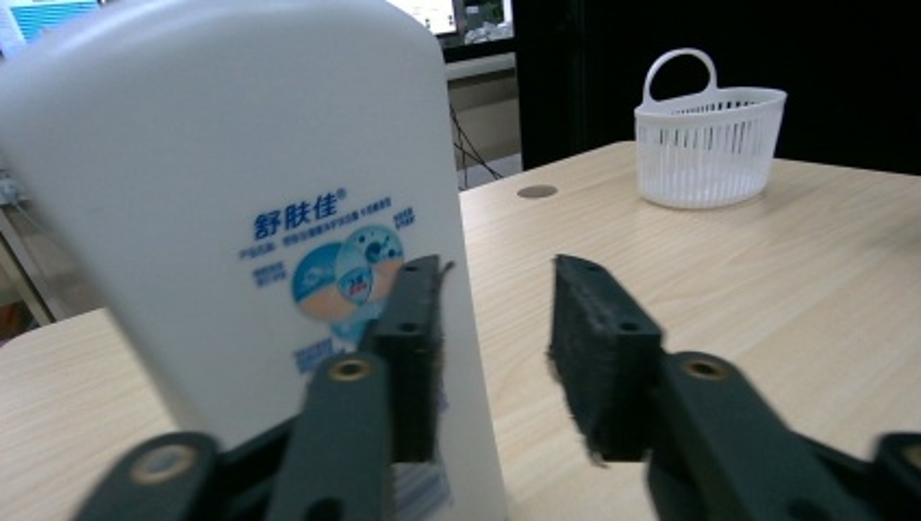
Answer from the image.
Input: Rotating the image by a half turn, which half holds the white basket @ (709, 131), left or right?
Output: left
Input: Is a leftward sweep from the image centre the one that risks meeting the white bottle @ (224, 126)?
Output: yes
